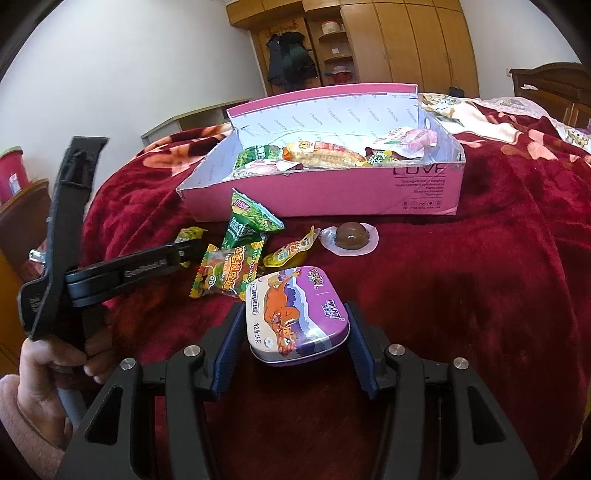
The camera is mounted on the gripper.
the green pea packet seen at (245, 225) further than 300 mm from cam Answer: nope
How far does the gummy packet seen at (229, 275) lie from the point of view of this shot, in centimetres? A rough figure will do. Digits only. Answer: 16
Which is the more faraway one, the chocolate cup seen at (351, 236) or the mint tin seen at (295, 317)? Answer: chocolate cup
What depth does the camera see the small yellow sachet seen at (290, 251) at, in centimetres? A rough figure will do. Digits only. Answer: 17
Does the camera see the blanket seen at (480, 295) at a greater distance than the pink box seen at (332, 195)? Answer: nope
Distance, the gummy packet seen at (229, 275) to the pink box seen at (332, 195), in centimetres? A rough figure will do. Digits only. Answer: 10
